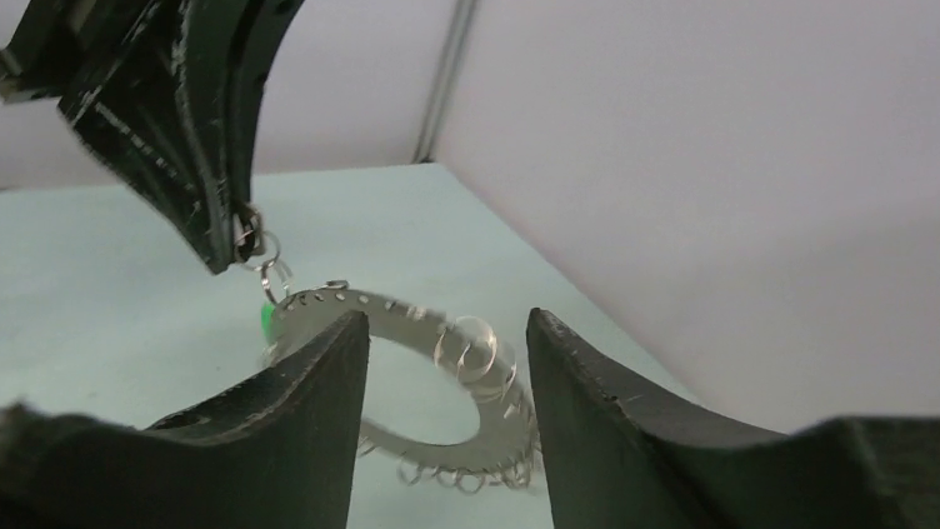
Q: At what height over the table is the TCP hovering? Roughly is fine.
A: The tool tip's height over the table is 33 cm.
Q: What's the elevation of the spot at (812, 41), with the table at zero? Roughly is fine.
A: Relative to the table, the height of the spot at (812, 41) is 40 cm.
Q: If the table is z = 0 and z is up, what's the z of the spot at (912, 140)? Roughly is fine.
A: Relative to the table, the height of the spot at (912, 140) is 36 cm.
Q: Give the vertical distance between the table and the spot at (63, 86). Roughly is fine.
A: Measured up from the table, the spot at (63, 86) is at 33 cm.
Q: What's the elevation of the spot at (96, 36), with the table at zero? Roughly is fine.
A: Relative to the table, the height of the spot at (96, 36) is 36 cm.
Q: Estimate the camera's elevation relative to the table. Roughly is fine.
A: The camera is 43 cm above the table.
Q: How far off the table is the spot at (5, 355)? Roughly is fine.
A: The spot at (5, 355) is 0 cm above the table.
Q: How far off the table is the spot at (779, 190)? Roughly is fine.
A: Relative to the table, the height of the spot at (779, 190) is 26 cm.
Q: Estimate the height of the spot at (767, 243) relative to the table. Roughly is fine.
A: Measured up from the table, the spot at (767, 243) is at 21 cm.
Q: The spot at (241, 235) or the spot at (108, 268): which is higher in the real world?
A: The one that's higher is the spot at (241, 235).
